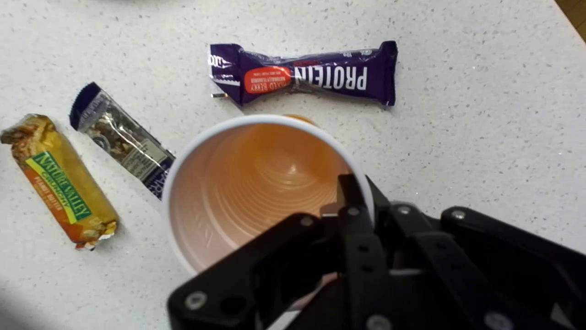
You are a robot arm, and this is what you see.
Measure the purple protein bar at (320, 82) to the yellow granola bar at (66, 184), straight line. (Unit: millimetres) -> About 233 mm
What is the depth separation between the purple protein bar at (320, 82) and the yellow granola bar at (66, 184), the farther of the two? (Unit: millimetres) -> About 38 mm
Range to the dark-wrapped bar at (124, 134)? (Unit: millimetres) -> About 286 mm
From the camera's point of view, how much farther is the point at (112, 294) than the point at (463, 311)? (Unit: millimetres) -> About 278 mm
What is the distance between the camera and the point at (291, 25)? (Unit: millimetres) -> About 268 mm
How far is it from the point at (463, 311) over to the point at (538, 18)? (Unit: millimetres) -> About 277 mm
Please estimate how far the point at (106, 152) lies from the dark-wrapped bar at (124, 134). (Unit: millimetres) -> About 24 mm
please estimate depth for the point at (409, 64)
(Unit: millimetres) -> About 271 mm
